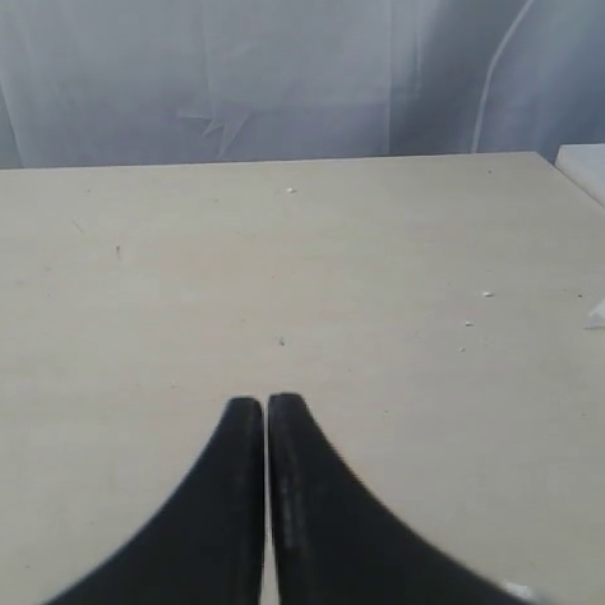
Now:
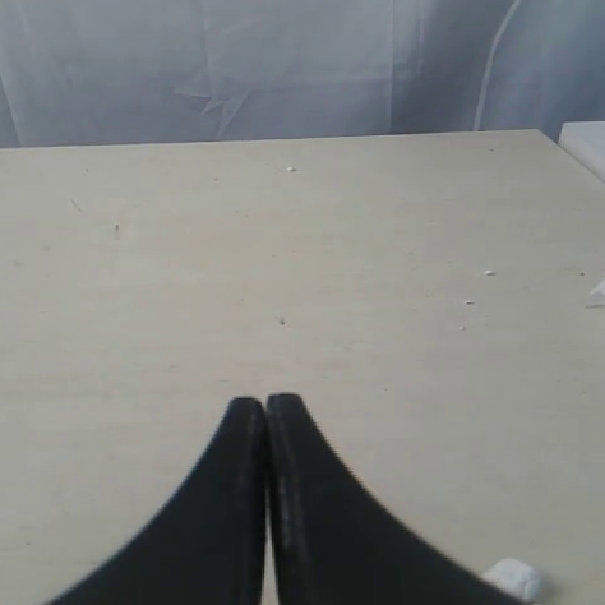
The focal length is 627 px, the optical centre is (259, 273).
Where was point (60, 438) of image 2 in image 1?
[59, 458]
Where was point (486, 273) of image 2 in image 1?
[485, 294]
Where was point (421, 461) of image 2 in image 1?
[422, 483]
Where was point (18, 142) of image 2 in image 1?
[20, 162]
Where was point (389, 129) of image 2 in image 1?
[388, 151]
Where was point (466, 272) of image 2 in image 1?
[465, 293]
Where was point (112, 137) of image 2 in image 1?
[114, 157]
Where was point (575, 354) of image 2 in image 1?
[574, 375]
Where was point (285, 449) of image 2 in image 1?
on the gripper
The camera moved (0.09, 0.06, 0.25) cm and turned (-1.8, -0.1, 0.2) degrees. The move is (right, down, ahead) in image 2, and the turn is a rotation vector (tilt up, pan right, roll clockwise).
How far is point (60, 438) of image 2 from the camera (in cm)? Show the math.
In image 1: (59, 458)
Lens distortion: small
Corrected for the turn = (59, 458) rotated by (1.8, 0.1, -0.2) degrees = (63, 437)
Disparity in x = 63 - 60 = 3 px, too small to triangulate
Estimated depth ≈ 33.5 cm
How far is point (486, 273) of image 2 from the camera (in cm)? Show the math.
In image 1: (485, 294)
Lens distortion: small
Corrected for the turn = (485, 294) rotated by (1.8, 0.1, -0.2) degrees = (486, 274)
Disparity in y = 274 - 273 = 1 px, too small to triangulate
Estimated depth ≈ 45.8 cm
